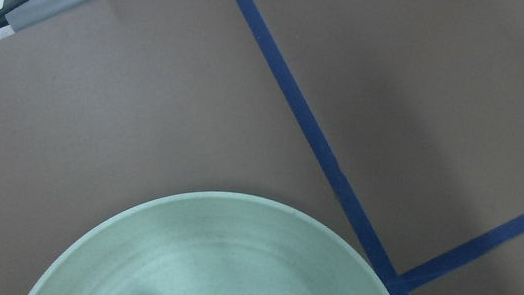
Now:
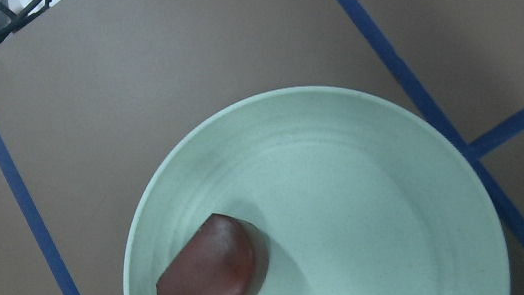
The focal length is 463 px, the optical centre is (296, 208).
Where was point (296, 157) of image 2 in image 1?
[219, 262]
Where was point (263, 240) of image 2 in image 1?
out of view
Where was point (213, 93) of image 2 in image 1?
[141, 175]
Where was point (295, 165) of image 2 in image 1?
[216, 270]
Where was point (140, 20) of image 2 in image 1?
[76, 82]
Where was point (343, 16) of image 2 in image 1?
[291, 120]
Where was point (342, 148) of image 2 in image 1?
[269, 260]
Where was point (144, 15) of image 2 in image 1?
[81, 78]
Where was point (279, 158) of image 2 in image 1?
[200, 260]
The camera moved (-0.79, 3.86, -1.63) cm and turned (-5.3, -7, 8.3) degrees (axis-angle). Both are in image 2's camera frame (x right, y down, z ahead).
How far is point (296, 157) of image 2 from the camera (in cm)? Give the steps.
Same point in image 1: (219, 262)
Lens distortion: small
Corrected for the turn = (219, 262) rotated by (5.3, 7, -8.3) degrees = (282, 225)
Disparity in y = 225 − 157 = 68 px
Pixels from centre = 225 − 208 = 17 px
Depth = (focal length × move down − pixels from centre × move ahead) ÷ disparity = (463 × 3.86 − 17 × (-1.63)) ÷ 68 = (1787.18 − (-27.71)) ÷ 68 = 1814.89 ÷ 68 = 26.7 cm
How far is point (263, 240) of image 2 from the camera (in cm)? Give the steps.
Same point in image 1: out of view, so can't triangulate
Depth ≈ 25.9 cm
